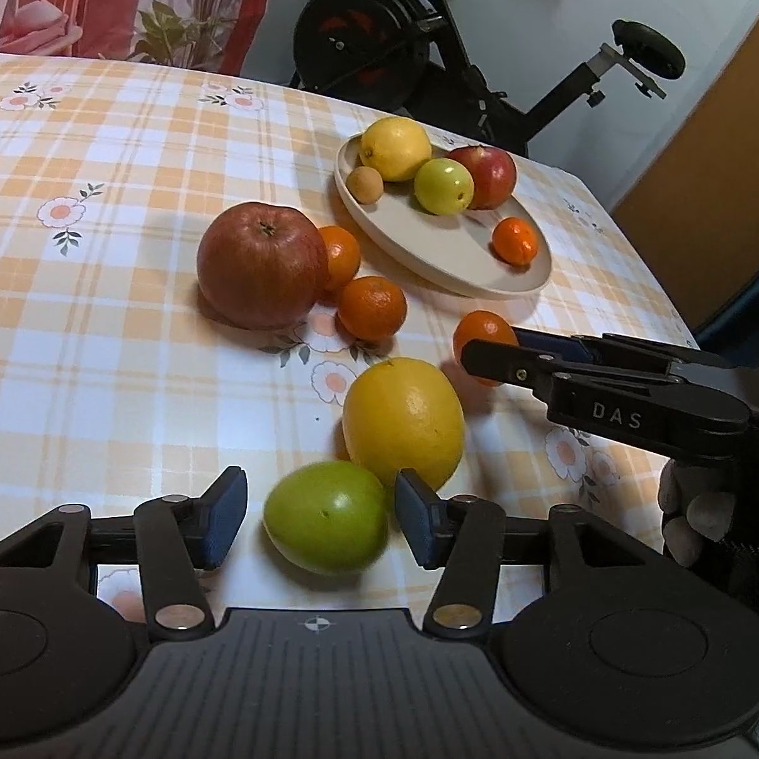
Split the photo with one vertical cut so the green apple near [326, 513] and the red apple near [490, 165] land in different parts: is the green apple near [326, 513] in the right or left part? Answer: left
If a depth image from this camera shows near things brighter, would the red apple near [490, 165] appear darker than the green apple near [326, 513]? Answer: yes
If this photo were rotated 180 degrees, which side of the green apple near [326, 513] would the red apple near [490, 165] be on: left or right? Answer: left
